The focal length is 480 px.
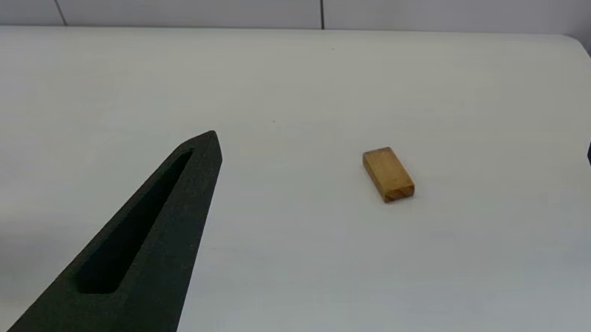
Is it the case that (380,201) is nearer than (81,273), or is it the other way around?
(81,273)

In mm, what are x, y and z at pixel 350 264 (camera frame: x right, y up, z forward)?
(45, -79, 379)

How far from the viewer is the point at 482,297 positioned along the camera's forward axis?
0.342 metres

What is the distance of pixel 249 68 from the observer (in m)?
0.649

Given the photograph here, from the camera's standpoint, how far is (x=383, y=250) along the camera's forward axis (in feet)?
1.271

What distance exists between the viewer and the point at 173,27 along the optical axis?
0.772 meters

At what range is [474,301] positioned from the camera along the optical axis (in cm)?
33.9

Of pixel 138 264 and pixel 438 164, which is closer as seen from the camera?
pixel 138 264

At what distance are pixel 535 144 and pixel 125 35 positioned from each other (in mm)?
608

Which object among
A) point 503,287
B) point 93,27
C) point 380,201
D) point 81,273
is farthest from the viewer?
point 93,27

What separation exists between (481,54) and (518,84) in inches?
3.51

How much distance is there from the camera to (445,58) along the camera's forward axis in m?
0.630

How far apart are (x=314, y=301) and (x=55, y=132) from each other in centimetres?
37.6

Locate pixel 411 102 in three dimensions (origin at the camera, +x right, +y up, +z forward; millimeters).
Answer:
(138, 75, 553)

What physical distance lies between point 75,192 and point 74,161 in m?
0.054

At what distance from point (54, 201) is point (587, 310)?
46.5 centimetres

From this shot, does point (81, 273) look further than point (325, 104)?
No

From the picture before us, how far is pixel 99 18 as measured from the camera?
784 millimetres

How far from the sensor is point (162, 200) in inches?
4.20

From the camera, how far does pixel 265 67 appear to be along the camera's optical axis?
65.0 centimetres

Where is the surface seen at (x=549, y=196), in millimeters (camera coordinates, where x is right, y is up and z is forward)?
(233, -28, 413)

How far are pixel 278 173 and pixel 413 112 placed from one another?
7.02 inches

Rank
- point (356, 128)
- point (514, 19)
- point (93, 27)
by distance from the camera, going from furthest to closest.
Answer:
point (93, 27)
point (514, 19)
point (356, 128)
